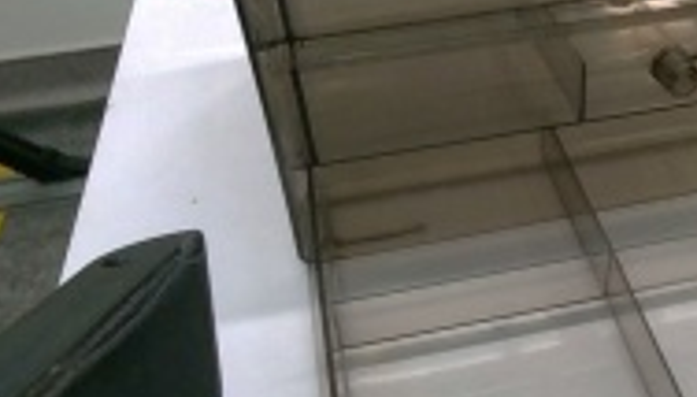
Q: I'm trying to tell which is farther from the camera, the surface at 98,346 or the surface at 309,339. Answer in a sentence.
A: My answer is the surface at 309,339.
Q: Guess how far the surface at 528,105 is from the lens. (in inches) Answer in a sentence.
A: That's 8.2 inches.
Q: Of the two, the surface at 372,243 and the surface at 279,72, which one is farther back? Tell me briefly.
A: the surface at 372,243
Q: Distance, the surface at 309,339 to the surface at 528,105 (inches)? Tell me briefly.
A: Approximately 3.4 inches.
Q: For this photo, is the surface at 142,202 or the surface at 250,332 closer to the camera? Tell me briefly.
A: The surface at 250,332, it seems.
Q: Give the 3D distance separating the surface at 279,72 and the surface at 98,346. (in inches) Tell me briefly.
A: ~5.3 inches
